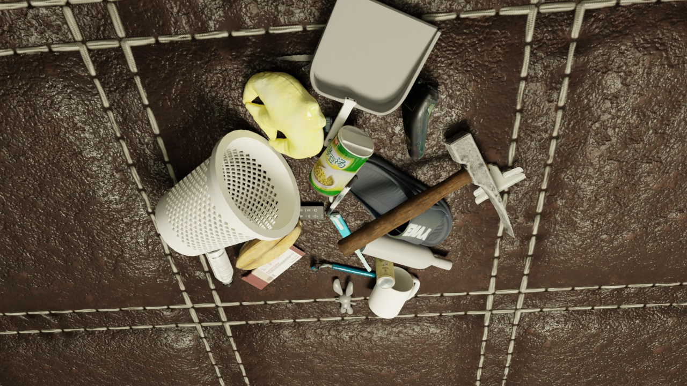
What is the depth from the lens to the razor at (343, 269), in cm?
107.8
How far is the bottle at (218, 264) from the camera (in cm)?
105.9
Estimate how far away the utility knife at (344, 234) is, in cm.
103.2
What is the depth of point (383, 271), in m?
1.01
